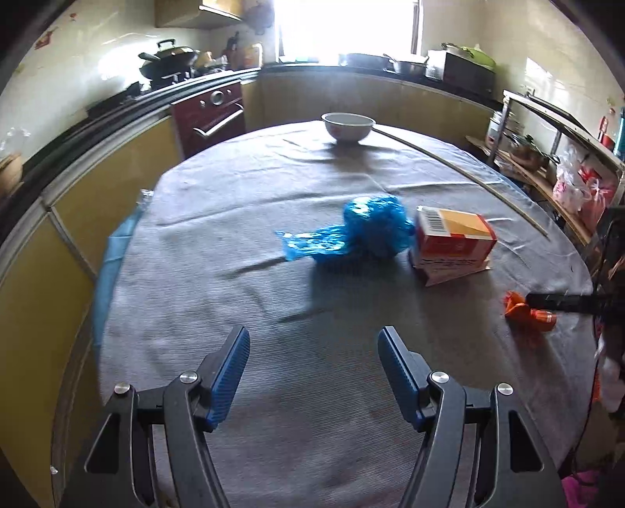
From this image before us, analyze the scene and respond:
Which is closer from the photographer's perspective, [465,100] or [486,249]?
[486,249]

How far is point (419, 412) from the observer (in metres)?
0.063

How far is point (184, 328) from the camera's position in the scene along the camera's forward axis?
0.639ft

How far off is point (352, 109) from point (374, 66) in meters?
0.373

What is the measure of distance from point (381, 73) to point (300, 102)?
541mm

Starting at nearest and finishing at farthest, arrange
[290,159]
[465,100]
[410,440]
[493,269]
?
[410,440], [493,269], [290,159], [465,100]

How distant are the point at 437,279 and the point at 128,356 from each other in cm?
31.8

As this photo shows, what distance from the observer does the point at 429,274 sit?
0.220 metres

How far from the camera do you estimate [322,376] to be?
0.172 m

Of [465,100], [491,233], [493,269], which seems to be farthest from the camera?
[465,100]

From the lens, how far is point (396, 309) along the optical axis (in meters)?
0.212

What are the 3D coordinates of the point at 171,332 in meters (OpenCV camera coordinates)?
(-0.131, 0.060, 0.191)

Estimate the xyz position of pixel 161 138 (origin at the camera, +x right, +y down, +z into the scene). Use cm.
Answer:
(-37.7, -32.6, 44.9)

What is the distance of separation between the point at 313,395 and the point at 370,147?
494 millimetres

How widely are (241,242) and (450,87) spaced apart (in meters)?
1.762

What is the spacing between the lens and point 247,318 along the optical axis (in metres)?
0.205

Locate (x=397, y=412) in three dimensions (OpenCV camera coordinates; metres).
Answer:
(0.066, 0.110, 0.150)

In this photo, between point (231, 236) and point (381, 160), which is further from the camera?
point (381, 160)

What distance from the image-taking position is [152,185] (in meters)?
0.464

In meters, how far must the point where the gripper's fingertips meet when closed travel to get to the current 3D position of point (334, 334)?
0.072

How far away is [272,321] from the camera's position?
204 mm

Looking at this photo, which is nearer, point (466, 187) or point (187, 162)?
point (466, 187)

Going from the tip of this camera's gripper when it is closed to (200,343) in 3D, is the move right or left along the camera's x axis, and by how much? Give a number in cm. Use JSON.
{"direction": "left", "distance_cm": 9.7}

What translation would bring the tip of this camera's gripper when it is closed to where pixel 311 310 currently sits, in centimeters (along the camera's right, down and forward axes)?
(0.0, 0.2, 8.1)

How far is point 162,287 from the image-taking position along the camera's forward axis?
223 millimetres

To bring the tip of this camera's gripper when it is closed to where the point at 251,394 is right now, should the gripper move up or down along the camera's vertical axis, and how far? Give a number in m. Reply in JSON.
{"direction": "down", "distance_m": 0.061}

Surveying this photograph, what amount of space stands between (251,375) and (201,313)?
78 millimetres
